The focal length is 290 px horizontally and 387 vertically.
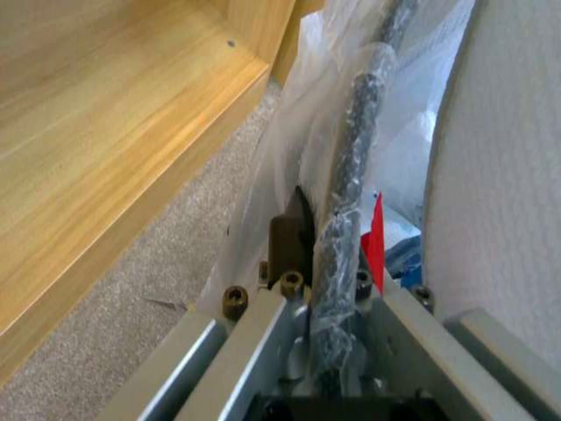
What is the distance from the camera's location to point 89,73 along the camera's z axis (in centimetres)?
40.0

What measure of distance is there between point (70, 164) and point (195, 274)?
20.0cm

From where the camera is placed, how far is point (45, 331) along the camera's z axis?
1.120 ft

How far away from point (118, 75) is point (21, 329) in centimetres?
27.5

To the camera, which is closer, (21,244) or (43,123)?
(21,244)

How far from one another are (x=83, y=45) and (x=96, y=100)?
8.1 centimetres

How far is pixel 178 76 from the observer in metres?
0.455

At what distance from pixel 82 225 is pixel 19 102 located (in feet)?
0.495

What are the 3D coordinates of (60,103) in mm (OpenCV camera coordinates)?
(-286, -107, 369)

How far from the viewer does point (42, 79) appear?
37.3 cm

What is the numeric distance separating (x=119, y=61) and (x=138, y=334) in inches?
11.91

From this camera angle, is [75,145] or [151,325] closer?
[75,145]

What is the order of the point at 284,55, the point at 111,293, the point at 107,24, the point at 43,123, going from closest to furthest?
the point at 43,123 < the point at 111,293 < the point at 107,24 < the point at 284,55

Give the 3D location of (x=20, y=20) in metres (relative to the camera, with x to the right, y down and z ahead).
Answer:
(-0.356, -0.198, 0.390)

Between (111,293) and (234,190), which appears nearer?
(111,293)

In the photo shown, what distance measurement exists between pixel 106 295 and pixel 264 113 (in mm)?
400

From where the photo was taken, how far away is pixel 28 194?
0.318 metres

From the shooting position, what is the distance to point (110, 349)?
0.374 metres

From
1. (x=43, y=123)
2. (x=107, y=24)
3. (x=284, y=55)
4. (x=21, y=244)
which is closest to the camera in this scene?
(x=21, y=244)

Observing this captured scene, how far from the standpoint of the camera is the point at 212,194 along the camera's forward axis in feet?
1.673

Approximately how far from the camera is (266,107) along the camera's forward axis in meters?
0.633

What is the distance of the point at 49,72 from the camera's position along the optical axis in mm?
380

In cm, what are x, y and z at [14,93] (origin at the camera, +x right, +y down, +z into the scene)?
(-33.0, -11.2, 35.3)
